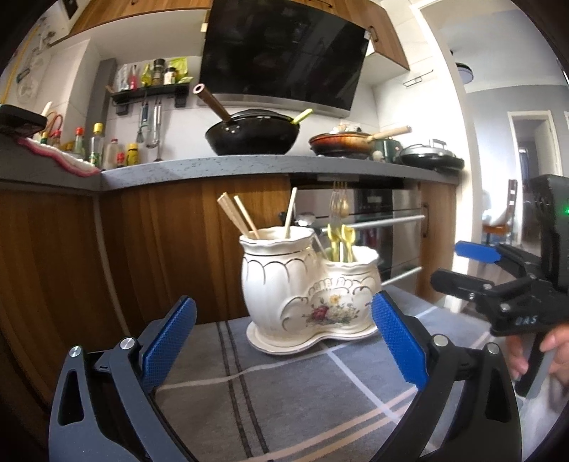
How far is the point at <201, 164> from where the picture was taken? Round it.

The point at <201, 164> sits about 16 in away.

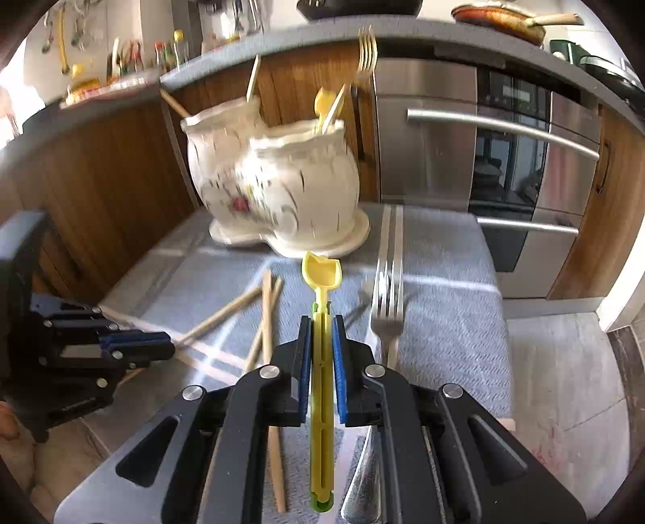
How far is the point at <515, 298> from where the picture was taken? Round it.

The point at <515, 298> sits about 23 in away.

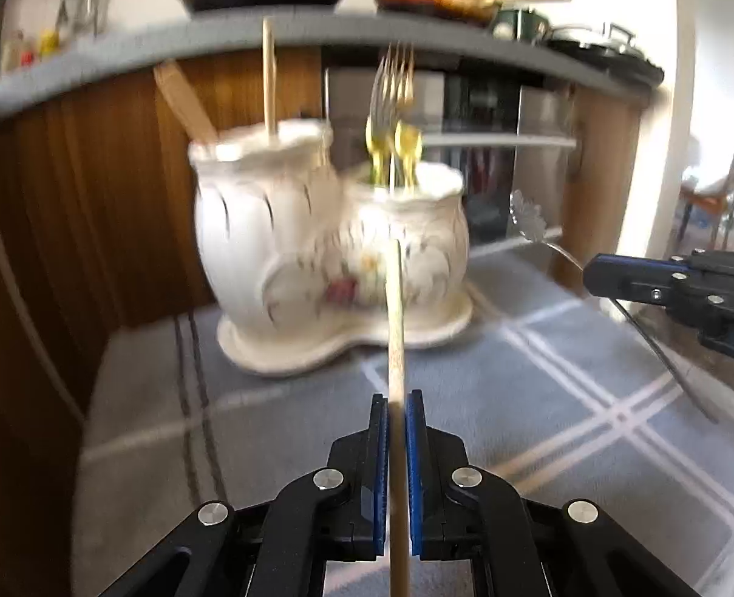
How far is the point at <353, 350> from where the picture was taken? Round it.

The point at <353, 350> sits about 11 in away.

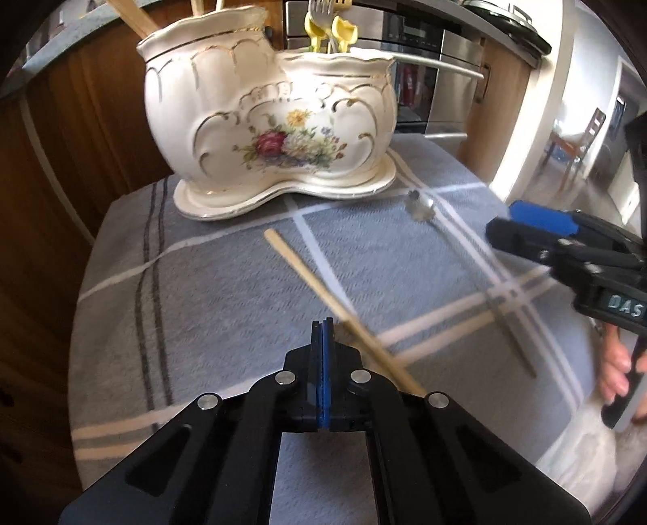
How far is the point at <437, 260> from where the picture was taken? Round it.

The point at <437, 260> sits about 6 in away.

